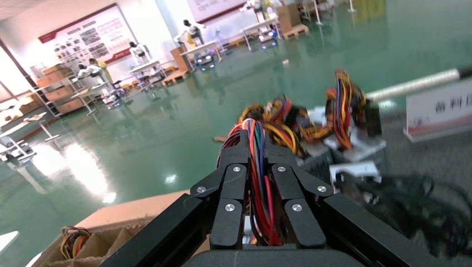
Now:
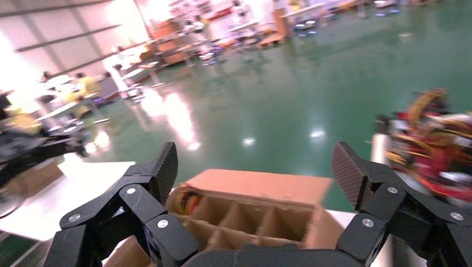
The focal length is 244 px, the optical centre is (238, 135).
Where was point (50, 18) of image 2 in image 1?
out of view
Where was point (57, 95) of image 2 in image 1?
out of view
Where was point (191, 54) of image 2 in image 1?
[90, 99]
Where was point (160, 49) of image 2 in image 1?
[49, 98]
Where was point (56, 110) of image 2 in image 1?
out of view
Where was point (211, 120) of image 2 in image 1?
[122, 164]
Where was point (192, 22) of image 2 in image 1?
[85, 66]
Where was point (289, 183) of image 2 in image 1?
[171, 199]
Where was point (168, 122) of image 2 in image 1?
[72, 175]
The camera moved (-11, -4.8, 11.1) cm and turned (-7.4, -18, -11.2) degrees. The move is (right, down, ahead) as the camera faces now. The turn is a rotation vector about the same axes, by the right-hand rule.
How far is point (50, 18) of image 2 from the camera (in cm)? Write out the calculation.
Same point in image 1: out of view, so can't triangulate
Depth by eye ≈ 709.5 cm
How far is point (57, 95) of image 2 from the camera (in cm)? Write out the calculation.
Same point in image 1: out of view, so can't triangulate
Depth by eye ≈ 581.2 cm
